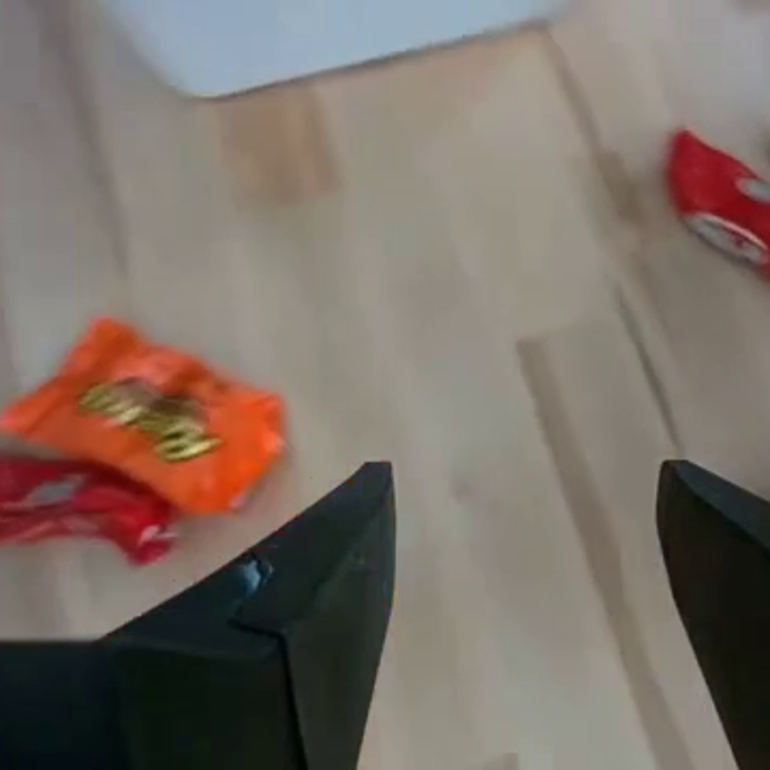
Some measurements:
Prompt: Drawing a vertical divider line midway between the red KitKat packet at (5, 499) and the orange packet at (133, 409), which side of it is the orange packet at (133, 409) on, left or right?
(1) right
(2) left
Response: 1

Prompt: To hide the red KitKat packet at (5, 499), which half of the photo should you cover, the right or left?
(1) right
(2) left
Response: 2

